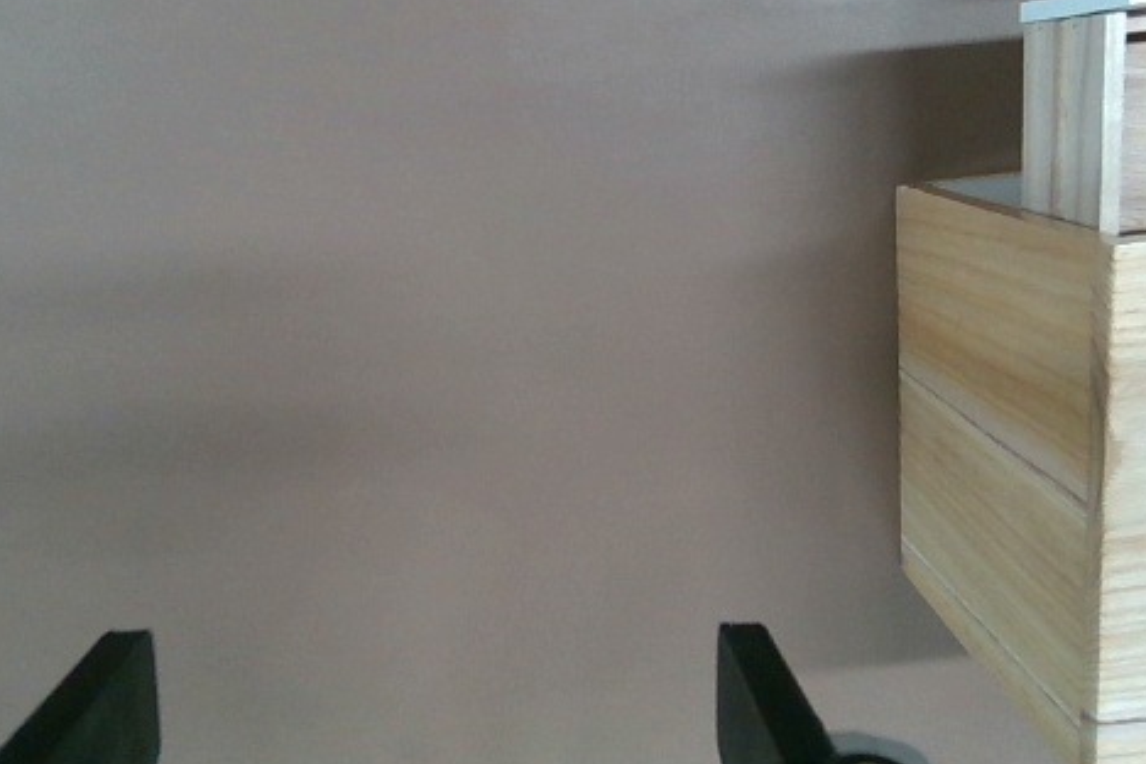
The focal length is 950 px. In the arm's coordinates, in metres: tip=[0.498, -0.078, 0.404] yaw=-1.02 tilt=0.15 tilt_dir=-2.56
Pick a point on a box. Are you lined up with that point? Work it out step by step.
Box: pixel (1083, 471)
Where the gripper would land: (480, 225)
Offset right in the image ≈ 0.264 m
Offset up in the image ≈ -0.082 m
Image right, in the arm's axes = (cos(yaw), sin(yaw)) = (cos(-1.02), sin(-1.02)) = (0.523, -0.852)
Image up, in the arm's axes = (-sin(yaw), cos(yaw)) = (0.852, 0.523)
Move = offset right × image right + offset up × image up = 0.264 × (0.523, -0.852) + (-0.082) × (0.852, 0.523) = (0.068, -0.268) m
Goal = tip + move = (0.498, -0.078) + (0.068, -0.268) = (0.566, -0.346) m
Distance to move = √(0.068² + (-0.268)²) = 0.276 m
Lined up (within 0.02 m)? 0.276 ≥ 0.02, so no
